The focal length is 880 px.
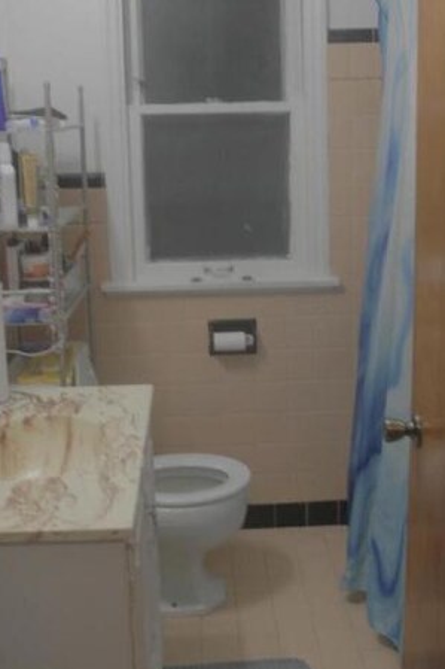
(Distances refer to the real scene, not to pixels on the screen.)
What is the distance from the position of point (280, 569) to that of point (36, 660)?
56.5 inches

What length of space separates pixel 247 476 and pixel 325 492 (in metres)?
0.60

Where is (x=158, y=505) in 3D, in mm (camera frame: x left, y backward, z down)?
(174, -2459, 461)

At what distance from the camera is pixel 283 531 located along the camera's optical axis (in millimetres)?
3181

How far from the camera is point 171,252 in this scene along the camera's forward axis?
10.0 feet

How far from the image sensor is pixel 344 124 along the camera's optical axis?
288 centimetres

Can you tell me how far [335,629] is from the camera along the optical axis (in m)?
2.63

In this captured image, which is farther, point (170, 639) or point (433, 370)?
point (170, 639)

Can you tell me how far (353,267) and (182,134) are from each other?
2.44ft

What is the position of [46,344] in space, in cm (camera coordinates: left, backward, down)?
(50, -250, 3)

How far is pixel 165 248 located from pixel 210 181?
281mm

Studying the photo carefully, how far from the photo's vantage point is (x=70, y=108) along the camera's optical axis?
2822mm

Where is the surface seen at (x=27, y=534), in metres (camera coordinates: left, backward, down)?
(0.33, -1.53, 0.33)

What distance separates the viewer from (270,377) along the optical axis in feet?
10.00

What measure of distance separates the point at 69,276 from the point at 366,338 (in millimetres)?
909

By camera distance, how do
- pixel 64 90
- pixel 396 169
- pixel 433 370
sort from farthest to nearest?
pixel 64 90, pixel 396 169, pixel 433 370

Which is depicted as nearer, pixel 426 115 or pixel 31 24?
pixel 426 115

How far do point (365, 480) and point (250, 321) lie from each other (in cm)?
66

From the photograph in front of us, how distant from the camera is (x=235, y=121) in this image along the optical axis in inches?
116

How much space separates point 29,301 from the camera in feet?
7.69

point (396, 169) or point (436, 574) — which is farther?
point (396, 169)

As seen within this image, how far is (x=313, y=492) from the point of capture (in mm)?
3172

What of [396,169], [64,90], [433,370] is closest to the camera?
[433,370]
